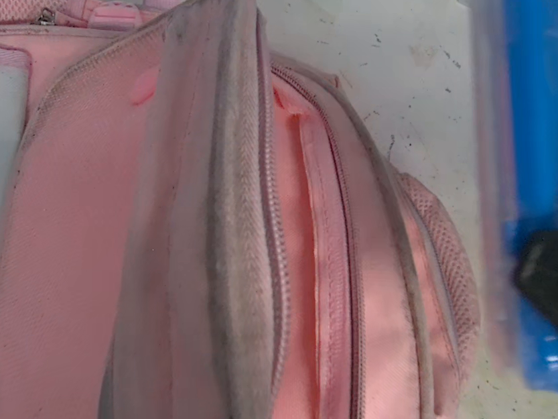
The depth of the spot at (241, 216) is 103 millimetres.
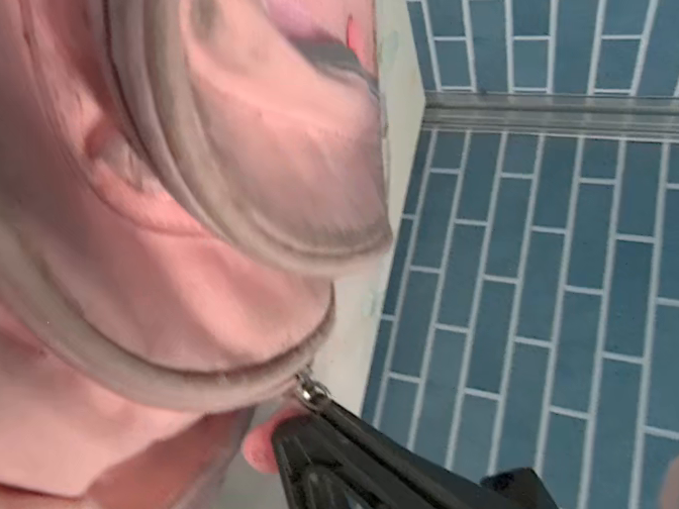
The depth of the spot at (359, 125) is 194 millimetres.
